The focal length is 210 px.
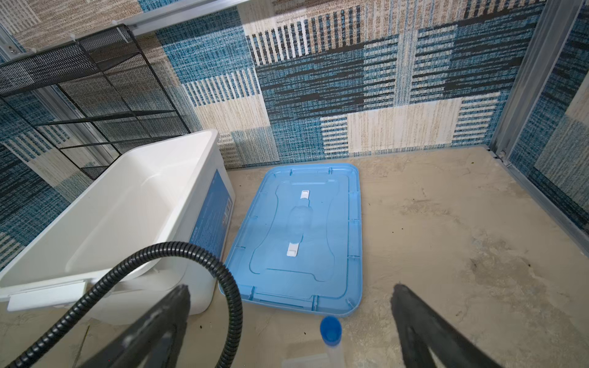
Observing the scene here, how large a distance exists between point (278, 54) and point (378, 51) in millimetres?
221

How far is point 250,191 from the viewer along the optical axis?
554mm

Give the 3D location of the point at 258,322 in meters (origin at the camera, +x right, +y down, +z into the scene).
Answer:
(-0.051, 0.204, 0.320)

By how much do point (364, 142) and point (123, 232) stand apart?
59.9cm

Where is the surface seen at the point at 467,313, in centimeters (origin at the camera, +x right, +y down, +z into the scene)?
(23.3, 16.3, 27.4)

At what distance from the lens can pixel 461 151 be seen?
1.612 feet

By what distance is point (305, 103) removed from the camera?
538 millimetres

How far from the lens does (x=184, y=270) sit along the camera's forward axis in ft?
0.95

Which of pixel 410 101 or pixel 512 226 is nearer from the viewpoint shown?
pixel 512 226

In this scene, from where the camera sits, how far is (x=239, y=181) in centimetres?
60.8

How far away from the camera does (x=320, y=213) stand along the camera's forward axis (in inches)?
17.43

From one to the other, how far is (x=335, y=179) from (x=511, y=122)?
40.3cm

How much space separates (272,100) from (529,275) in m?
0.56

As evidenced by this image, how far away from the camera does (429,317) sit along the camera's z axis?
73mm

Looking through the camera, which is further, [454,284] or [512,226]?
[512,226]

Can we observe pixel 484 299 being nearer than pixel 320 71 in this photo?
Yes

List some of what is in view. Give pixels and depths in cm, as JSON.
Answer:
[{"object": "light-blue plastic lid", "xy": [303, 223], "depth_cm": 43.2}]

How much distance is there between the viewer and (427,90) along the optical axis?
0.47 metres
